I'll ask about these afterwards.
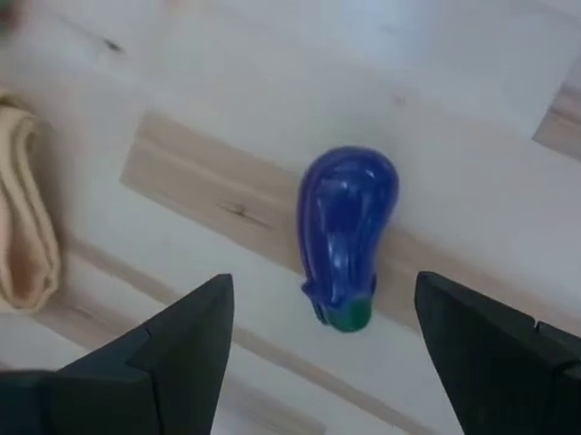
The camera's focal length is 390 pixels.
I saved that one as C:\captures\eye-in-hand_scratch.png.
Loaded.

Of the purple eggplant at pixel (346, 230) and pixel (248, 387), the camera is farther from pixel (248, 387).
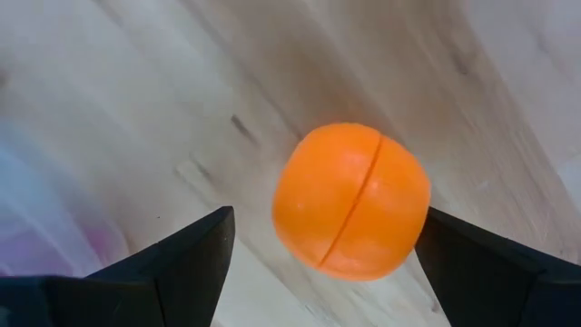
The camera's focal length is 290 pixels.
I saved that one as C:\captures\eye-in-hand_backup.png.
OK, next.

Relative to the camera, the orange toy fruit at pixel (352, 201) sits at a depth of 8.4 cm.
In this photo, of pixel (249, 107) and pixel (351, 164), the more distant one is pixel (249, 107).
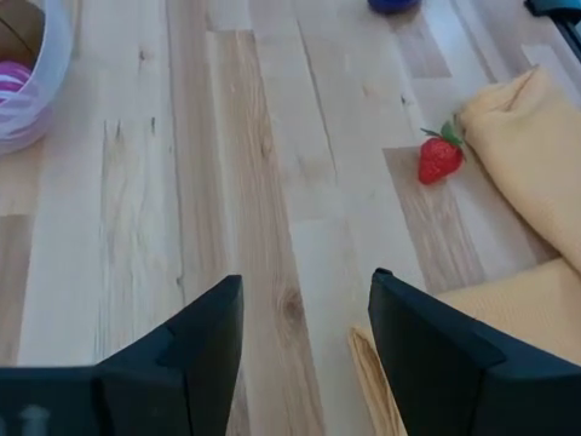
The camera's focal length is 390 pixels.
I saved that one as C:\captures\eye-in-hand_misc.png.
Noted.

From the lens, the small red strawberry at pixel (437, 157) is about 29.8 cm away.
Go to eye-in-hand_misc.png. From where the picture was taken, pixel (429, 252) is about 28.7 cm away.
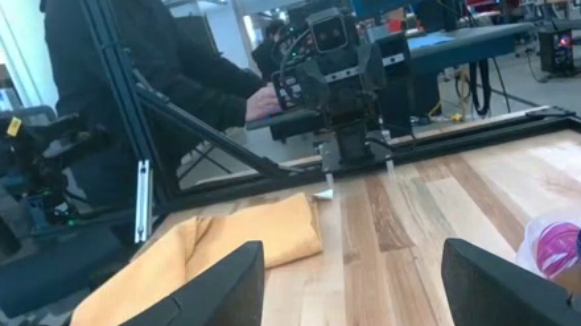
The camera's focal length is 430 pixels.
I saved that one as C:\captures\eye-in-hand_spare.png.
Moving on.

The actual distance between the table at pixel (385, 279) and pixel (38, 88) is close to 442.3 cm.
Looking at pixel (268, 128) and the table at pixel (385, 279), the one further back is pixel (268, 128).
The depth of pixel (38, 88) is 406.4 cm.
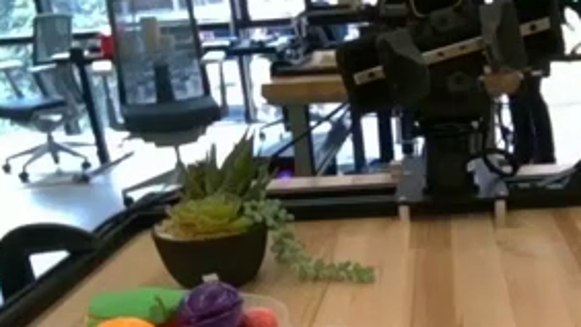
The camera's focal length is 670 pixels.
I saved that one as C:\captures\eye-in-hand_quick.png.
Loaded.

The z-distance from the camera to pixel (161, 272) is 67.2 cm.
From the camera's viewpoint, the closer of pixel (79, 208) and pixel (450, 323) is pixel (450, 323).
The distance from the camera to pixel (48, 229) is 71.1 cm.
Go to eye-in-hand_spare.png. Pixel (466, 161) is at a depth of 68.2 cm.
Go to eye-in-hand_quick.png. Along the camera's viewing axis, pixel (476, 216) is 71.2 cm out.
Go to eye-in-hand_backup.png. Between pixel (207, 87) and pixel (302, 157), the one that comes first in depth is pixel (302, 157).
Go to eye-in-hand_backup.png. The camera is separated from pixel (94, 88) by 12.2 cm.
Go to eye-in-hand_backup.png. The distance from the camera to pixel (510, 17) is 10.8 cm.
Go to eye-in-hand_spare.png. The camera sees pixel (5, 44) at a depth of 396.5 cm.
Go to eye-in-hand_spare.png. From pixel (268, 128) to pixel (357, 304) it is 83.6 cm.
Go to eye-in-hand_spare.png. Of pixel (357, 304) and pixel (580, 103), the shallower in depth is pixel (357, 304).
